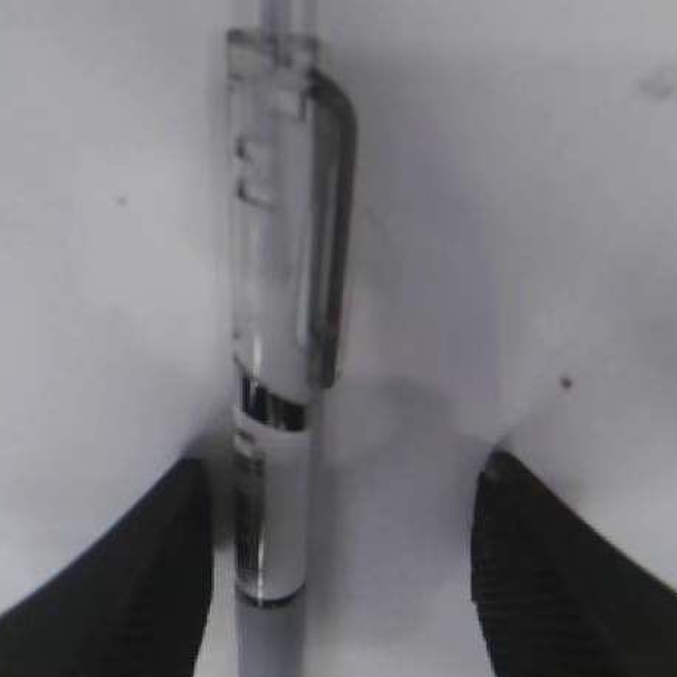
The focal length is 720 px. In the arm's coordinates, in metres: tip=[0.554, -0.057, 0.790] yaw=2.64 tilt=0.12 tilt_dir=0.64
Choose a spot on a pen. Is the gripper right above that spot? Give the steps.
Pen: pixel (277, 371)
Going straight down, the gripper lands at: (339, 478)
Offset right in the image ≈ -0.010 m
Offset up in the image ≈ 0.028 m
Image right, in the arm's axes = (cos(yaw), sin(yaw)) = (cos(2.64), sin(2.64)) = (-0.877, 0.481)
Image up, in the arm's axes = (-sin(yaw), cos(yaw)) = (-0.481, -0.877)
Move = offset right × image right + offset up × image up = -0.010 × (-0.877, 0.481) + 0.028 × (-0.481, -0.877) = (-0.005, -0.029) m
New position = tip + move = (0.554, -0.057) + (-0.005, -0.029) = (0.549, -0.086) m
Distance to move = √((-0.005)² + (-0.029)²) = 0.029 m
Lined up (within 0.02 m)? 0.029 ≥ 0.02, so no
